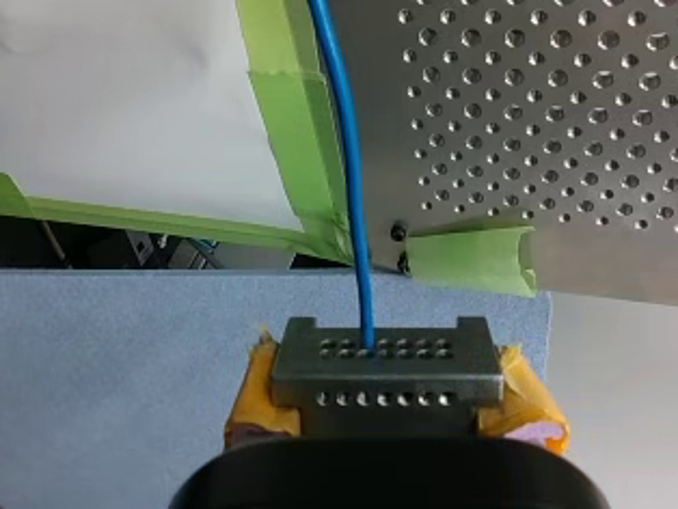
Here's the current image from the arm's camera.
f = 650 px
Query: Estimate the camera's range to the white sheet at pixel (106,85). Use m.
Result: Approx. 0.400 meters.
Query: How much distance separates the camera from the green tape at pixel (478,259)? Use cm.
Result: Approx. 40.0 centimeters.
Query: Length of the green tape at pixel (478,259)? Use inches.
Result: Approx. 3.0 inches.
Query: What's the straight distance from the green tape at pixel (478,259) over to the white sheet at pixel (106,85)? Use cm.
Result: Approx. 25.2 centimeters.
